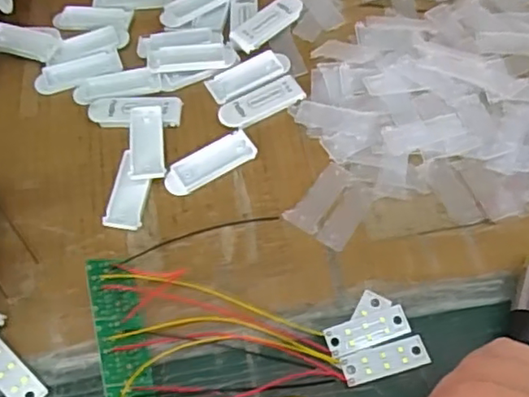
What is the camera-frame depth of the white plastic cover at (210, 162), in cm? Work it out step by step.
Edges: (165, 187), (251, 140)
Actual span across the line of sight: about 6.0 cm
Span in pixels = sqrt((251 - 165)^2 + (187 - 140)^2) = 98 px
Focal length: about 600 px
Distance from the camera = focal length * actual span / span in pixels = 600 * 6.0 / 98 = 36.7 cm
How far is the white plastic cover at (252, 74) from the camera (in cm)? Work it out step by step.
Edges: (210, 94), (287, 57)
Actual span across the line of sight: about 5.6 cm
Span in pixels = sqrt((287 - 210)^2 + (94 - 57)^2) = 85 px
Distance from the camera = focal length * actual span / span in pixels = 600 * 5.6 / 85 = 39.5 cm
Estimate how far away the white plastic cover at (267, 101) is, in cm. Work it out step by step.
Edges: (220, 122), (300, 85)
Actual span across the line of sight: about 5.7 cm
Span in pixels = sqrt((300 - 220)^2 + (122 - 85)^2) = 88 px
Distance from the camera = focal length * actual span / span in pixels = 600 * 5.7 / 88 = 38.9 cm
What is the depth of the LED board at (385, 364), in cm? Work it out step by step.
Edges: (343, 373), (426, 348)
Actual span across the line of sight: about 4.5 cm
Span in pixels = sqrt((426 - 343)^2 + (373 - 348)^2) = 87 px
Distance from the camera = focal length * actual span / span in pixels = 600 * 4.5 / 87 = 31.0 cm
